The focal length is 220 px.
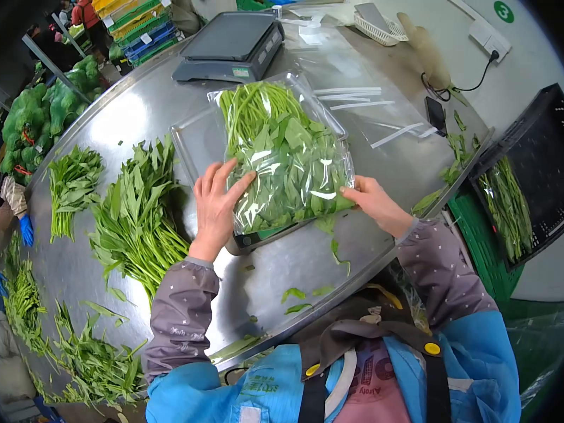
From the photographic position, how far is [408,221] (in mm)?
294

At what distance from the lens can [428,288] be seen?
27.8 cm

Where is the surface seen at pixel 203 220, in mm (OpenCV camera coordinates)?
(-126, 14, 332)

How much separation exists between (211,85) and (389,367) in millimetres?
809

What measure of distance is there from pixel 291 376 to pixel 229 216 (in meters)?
0.245

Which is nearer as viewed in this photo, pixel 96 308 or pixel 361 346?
pixel 361 346

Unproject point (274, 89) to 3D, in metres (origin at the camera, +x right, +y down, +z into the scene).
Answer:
(-0.013, -0.274, 0.431)

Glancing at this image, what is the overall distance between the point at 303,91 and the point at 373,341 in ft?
1.705

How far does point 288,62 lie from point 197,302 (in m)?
0.775

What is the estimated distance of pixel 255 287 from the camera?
0.469 m

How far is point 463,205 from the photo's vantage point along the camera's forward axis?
26.46 inches

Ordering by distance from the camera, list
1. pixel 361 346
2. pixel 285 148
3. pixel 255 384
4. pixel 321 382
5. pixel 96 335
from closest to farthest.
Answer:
pixel 321 382 → pixel 255 384 → pixel 361 346 → pixel 285 148 → pixel 96 335

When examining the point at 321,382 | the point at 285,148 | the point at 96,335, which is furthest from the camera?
the point at 96,335

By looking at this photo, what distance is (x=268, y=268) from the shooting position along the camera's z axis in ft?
1.580

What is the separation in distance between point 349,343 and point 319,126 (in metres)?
0.363

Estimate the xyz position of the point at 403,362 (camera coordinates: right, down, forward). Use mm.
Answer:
(143, 168, 170)

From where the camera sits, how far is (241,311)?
1.508 feet

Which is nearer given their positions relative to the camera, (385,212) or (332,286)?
(385,212)

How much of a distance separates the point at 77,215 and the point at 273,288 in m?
0.704

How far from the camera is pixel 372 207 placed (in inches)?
12.67

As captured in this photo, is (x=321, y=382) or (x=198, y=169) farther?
(x=198, y=169)

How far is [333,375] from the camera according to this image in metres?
0.177

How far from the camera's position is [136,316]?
432 millimetres
